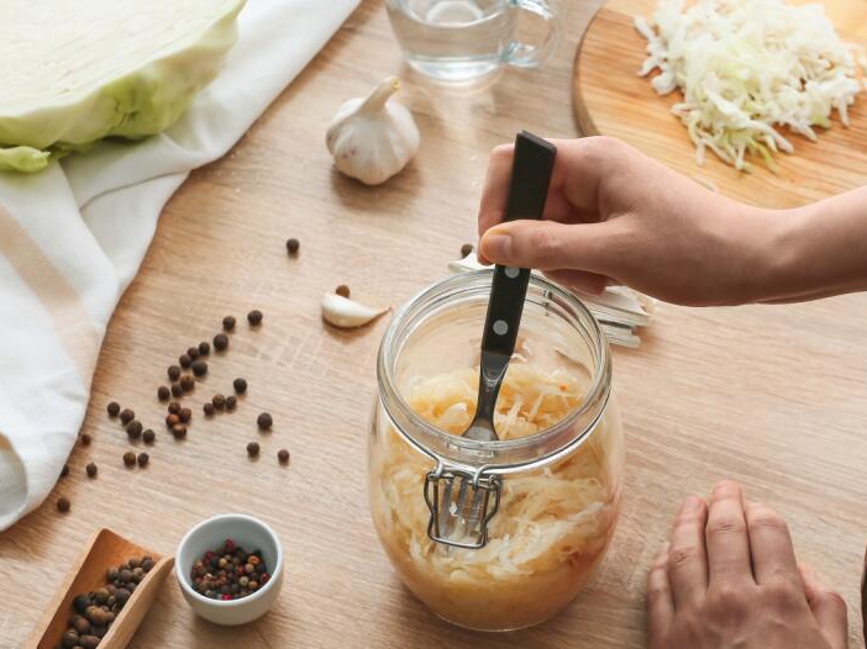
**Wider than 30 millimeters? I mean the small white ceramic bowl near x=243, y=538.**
Yes.

